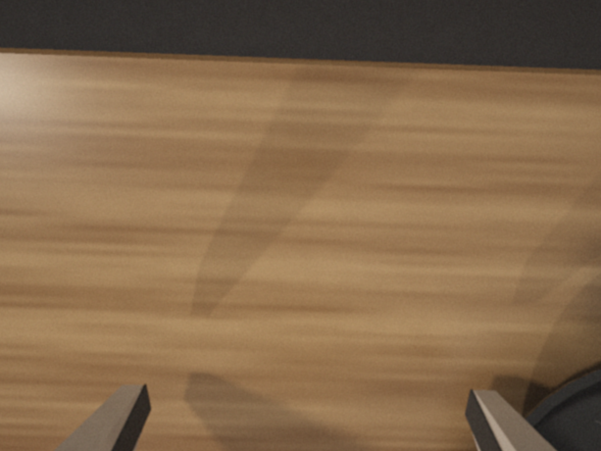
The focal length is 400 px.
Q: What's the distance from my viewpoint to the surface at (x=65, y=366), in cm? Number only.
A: 11.8
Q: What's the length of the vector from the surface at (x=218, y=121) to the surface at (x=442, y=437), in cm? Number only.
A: 11.5
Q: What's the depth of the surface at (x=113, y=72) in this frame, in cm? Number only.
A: 10.8
